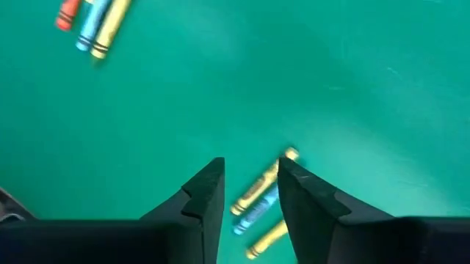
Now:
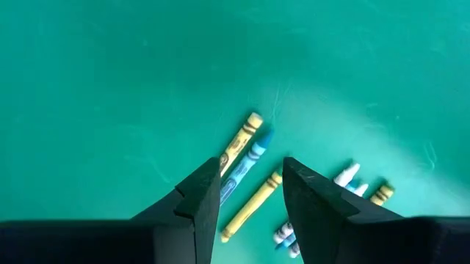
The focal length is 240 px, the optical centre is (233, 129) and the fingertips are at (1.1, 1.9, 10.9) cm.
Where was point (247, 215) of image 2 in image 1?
[275, 237]
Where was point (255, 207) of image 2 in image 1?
[283, 230]
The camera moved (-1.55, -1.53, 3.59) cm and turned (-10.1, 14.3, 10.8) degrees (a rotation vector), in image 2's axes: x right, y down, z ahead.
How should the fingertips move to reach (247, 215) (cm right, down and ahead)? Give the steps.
In image 1: (275, 237)
Lens distortion: small
Corrected for the turn = (275, 237) rotated by (10.1, -14.3, -10.8) degrees = (228, 184)
Parallax in y = 184 - 215 = -31 px
Pixels from centre = 184 - 129 = 55 px
Depth = (focal length * move down - pixels from centre * move ahead) / parallax = (240 * (-1.53) - 55 * 3.59) / (-31) = (-367.2 - 197.45) / (-31) = -564.65 / (-31) = 18.2 cm
Right of the camera = (x - centre x) * depth / focal length = (247 - 233) * 18.2 / 240 = 1.1 cm
Down from the camera = (y - centre y) * depth / focal length = (215 - 129) * 18.2 / 240 = 6.5 cm
Offset = (right, down, depth) - fingertips = (1.1, 6.5, 18.2) - (1.1, 1.9, 10.9) = (0.0, 4.6, 7.3) cm
Between the fingers? no
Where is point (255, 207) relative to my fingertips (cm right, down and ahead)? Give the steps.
In image 1: (283, 230)
Lens distortion: small
Corrected for the turn = (283, 230) rotated by (10.1, -14.3, -10.8) degrees = (234, 177)
Parallax in y = 177 - 207 = -30 px
Pixels from centre = 177 - 129 = 48 px
Depth = (focal length * move down - pixels from centre * move ahead) / parallax = (240 * (-1.53) - 48 * 3.59) / (-30) = (-367.2 - 172.32) / (-30) = -539.52 / (-30) = 18.0 cm
Right of the camera = (x - centre x) * depth / focal length = (255 - 233) * 18.0 / 240 = 1.6 cm
Down from the camera = (y - centre y) * depth / focal length = (207 - 129) * 18.0 / 240 = 5.8 cm
Offset = (right, down, depth) - fingertips = (1.6, 5.8, 18.0) - (1.1, 1.9, 10.9) = (0.5, 3.9, 7.1) cm
Between the fingers? no
